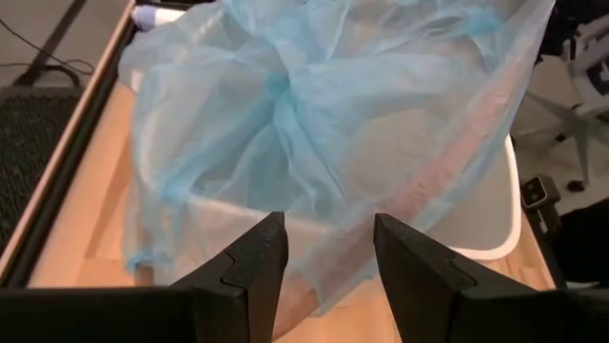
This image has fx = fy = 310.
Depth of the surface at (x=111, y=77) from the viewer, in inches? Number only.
22.1
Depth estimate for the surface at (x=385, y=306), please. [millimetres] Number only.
414
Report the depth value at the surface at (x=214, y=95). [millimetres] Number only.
184
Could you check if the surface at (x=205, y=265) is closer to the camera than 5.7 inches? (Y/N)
Y
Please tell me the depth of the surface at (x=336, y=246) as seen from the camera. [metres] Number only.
0.119
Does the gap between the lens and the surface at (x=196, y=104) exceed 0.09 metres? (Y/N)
Y
